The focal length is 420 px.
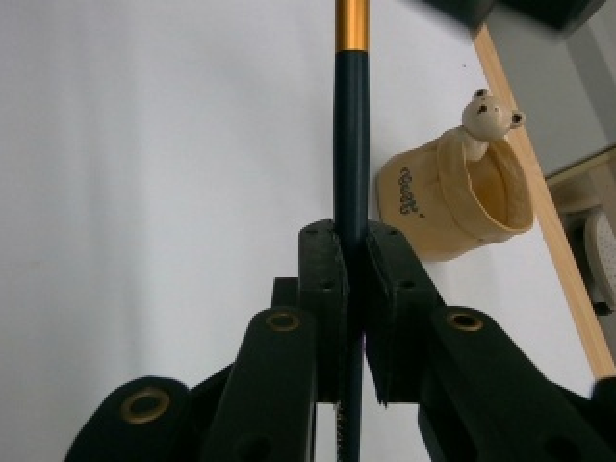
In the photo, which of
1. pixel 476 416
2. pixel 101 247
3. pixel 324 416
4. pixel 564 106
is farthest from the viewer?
pixel 564 106

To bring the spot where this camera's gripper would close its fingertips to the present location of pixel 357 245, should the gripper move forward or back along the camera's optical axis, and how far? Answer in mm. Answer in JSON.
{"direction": "back", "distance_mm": 24}

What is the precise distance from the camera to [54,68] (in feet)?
0.695

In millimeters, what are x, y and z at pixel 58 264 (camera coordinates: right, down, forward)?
(-109, 15, 183)

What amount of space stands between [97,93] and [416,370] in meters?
0.218

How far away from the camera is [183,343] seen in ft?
0.651

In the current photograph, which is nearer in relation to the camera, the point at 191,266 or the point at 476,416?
the point at 476,416

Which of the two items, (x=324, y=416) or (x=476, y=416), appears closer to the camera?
(x=476, y=416)

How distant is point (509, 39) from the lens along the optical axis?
1.461m

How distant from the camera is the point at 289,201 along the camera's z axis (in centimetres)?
26.1

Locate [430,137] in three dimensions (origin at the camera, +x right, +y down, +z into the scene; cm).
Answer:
(10.8, -8.3, 37.0)

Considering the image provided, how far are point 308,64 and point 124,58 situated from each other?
0.136 m

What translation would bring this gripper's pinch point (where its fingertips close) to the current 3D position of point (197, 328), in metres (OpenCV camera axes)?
(-0.064, 0.041, 0.092)

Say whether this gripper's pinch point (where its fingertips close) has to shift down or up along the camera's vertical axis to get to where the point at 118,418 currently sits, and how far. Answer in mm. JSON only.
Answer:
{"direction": "down", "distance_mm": 17}

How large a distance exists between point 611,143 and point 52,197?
1.495 m

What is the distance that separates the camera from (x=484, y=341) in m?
0.062

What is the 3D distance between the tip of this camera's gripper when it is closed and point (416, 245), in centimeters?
17.5

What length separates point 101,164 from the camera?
0.208 metres

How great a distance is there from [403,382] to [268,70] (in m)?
0.261

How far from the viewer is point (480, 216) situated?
23.7 centimetres

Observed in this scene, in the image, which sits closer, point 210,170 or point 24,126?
point 24,126

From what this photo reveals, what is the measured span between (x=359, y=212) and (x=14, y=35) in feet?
0.713

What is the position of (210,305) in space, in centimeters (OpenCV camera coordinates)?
(-4.9, 3.8, 21.2)

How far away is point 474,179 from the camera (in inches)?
11.79

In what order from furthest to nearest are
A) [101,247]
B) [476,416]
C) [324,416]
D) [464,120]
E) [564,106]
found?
1. [564,106]
2. [464,120]
3. [324,416]
4. [101,247]
5. [476,416]

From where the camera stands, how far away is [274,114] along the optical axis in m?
0.280

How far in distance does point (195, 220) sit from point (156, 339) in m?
0.064
